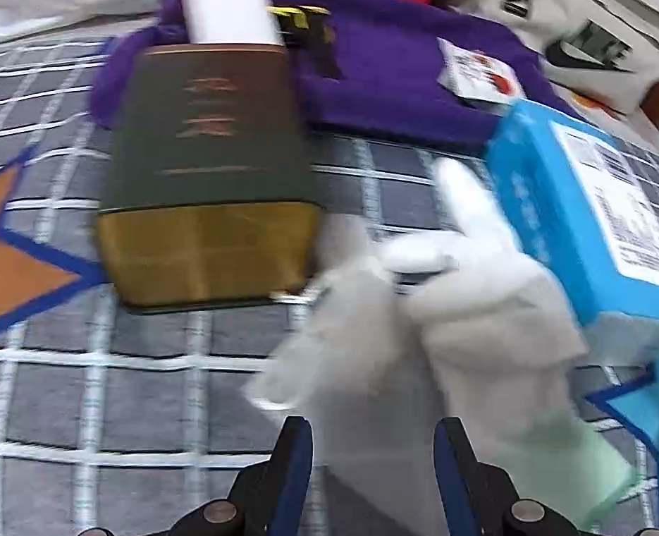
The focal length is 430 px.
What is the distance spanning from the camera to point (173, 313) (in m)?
0.17

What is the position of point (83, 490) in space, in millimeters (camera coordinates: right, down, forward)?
(-90, 75, 121)

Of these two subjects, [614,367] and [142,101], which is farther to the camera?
[614,367]

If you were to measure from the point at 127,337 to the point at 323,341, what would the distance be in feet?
0.26

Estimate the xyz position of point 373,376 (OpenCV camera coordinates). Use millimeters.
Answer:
(16, 40, 156)

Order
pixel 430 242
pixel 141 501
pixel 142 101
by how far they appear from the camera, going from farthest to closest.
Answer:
pixel 430 242 > pixel 142 101 > pixel 141 501

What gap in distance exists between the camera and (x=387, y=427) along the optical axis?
6.32 inches

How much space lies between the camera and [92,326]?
16.0 cm

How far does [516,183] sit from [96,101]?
0.827ft

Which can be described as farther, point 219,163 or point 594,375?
point 594,375

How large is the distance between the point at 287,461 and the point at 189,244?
83 mm

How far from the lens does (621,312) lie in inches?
6.11

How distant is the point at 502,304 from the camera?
15.9cm

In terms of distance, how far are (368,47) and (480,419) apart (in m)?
0.32

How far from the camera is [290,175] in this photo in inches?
5.69

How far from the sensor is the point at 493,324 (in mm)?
158

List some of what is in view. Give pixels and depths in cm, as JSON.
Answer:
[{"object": "limp white gloves", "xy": [450, 317], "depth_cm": 16.2}]

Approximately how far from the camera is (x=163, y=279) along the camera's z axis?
158 millimetres
